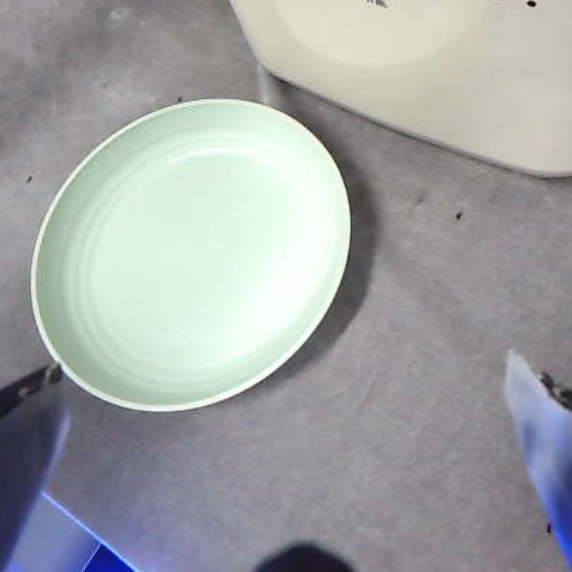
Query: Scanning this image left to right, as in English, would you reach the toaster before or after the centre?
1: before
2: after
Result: 2
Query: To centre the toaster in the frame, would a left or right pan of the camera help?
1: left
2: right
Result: 2
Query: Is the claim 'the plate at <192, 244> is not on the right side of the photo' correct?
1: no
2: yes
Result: 2
